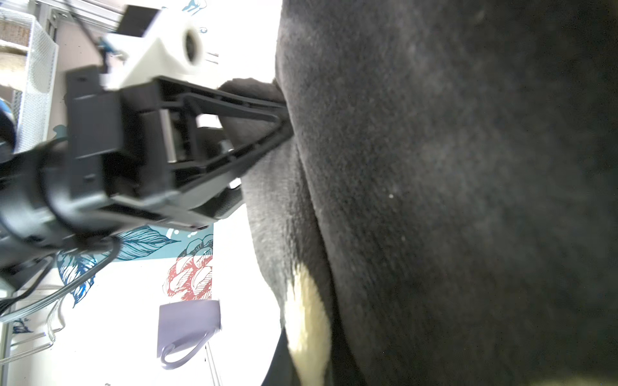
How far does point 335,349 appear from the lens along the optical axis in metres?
0.069

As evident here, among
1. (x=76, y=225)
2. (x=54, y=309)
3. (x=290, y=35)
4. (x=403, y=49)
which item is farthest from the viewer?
(x=54, y=309)

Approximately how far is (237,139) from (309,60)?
0.068 metres

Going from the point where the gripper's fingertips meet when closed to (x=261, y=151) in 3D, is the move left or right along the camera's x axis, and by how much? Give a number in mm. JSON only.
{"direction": "left", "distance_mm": 26}

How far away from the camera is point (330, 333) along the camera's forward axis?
2.72 inches

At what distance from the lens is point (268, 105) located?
0.128 m

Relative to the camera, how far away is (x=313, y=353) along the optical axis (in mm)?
63

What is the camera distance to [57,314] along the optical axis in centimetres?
47.2

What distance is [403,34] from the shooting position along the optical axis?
2.33 inches

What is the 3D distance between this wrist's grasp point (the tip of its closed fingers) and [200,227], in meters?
0.103

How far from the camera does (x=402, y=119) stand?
0.061 meters

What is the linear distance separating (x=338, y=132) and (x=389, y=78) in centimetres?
2.1

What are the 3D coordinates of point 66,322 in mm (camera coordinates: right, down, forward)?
(-533, 269, 478)

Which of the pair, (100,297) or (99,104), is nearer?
(99,104)

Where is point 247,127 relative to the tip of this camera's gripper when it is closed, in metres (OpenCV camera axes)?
(-0.037, -0.087, 0.035)

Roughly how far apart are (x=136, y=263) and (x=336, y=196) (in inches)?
26.00

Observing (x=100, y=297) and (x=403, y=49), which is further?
(x=100, y=297)

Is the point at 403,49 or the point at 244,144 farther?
the point at 244,144

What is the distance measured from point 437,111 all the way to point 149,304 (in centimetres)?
72.0

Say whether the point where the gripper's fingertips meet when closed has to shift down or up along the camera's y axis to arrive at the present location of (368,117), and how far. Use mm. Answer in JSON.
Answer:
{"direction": "up", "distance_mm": 72}

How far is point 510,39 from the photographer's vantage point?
49mm

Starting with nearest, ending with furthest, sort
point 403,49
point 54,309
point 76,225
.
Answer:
point 403,49, point 76,225, point 54,309

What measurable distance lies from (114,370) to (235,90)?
2.375 ft

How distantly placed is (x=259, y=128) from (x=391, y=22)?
8.8cm

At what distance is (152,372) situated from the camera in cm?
54.9

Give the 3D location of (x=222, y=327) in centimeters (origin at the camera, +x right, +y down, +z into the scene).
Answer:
(-16.6, 24.6, 42.1)

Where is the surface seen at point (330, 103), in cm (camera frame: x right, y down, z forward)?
(0.8, -2.8, 7.4)
